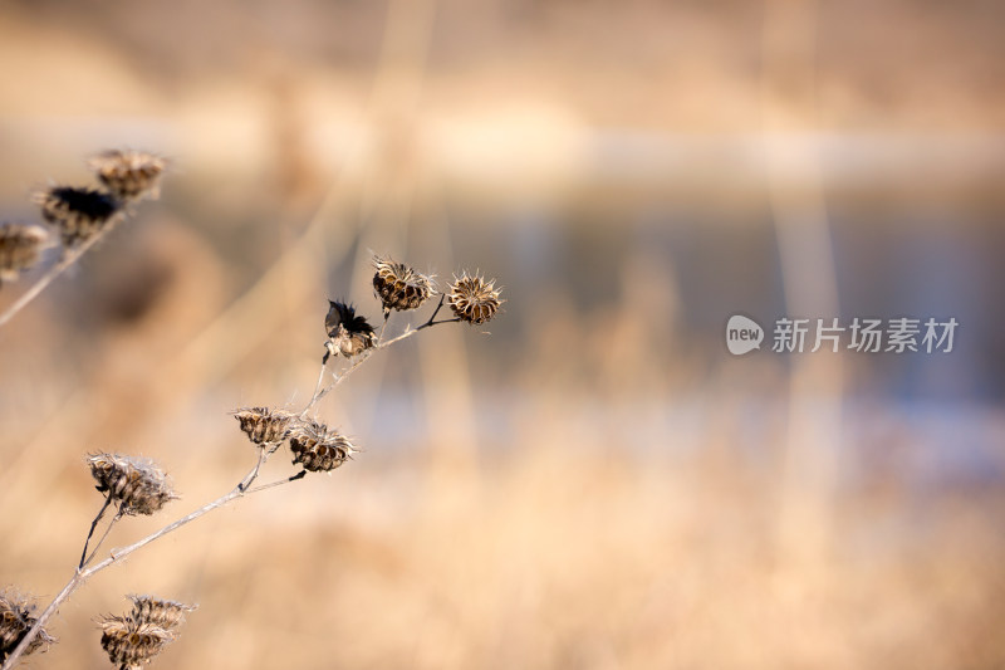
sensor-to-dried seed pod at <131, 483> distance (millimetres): 262
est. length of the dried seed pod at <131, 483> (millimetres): 21
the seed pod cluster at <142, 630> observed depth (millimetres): 262
